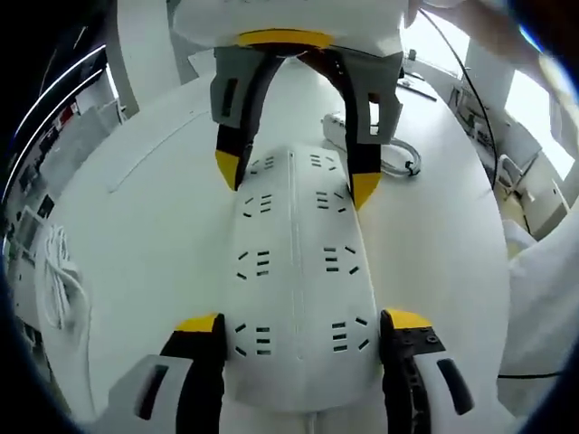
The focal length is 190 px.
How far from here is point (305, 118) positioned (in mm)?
263

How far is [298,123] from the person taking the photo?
0.835 feet

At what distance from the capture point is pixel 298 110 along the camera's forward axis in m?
0.28

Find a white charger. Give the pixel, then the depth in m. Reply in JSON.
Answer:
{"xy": [336, 123], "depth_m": 0.191}

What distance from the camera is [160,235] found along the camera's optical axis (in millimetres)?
153

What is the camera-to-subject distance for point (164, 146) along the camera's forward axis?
25.3 centimetres

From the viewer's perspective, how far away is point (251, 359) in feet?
0.26

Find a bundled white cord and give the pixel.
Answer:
(56,289)

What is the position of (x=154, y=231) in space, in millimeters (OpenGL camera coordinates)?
(-147, -6, -156)

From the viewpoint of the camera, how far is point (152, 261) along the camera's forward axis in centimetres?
13.8

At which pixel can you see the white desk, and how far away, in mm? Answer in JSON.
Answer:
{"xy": [136, 208], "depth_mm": 176}

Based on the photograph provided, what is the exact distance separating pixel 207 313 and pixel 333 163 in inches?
6.05

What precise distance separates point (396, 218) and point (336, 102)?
27.6cm

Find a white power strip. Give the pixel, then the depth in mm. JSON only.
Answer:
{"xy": [294, 262], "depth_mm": 104}

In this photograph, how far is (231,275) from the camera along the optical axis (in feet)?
0.35

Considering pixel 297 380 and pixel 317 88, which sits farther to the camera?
pixel 317 88

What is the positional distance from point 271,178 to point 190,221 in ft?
0.30

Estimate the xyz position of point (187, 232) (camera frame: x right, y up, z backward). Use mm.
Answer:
(-100, -7, -155)

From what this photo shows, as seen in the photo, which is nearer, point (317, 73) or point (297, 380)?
point (297, 380)

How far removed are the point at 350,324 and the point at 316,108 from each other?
0.32 metres

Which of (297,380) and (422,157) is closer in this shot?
(297,380)
